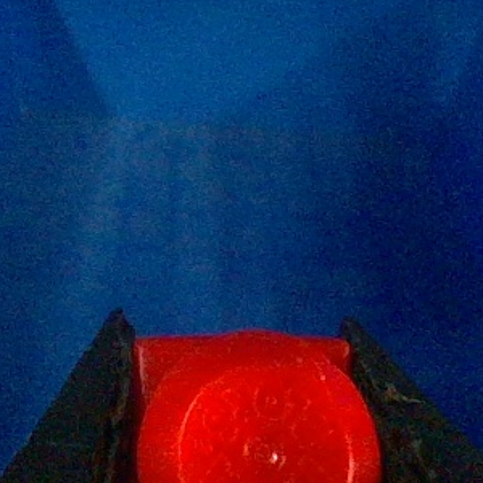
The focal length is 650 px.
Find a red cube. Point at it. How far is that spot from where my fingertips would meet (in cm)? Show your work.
Where the fingertips would meet: at (230, 331), depth ≈ 10.1 cm
Red cube: at (255, 438), depth ≈ 7.0 cm
Ahead = object depth - fingertip depth = 7.0 - 10.1 = -3.1 cm
Right of the fingertips ≈ 0.0 cm
Down from the fingertips ≈ 0.5 cm
Straight-line distance = √(ahead² + right² + down²) = √((-3.1)² + 0.0² + 0.5²) = 3.1 cm
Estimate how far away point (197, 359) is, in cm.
7.9
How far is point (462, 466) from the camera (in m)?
0.067
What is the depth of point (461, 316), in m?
0.372
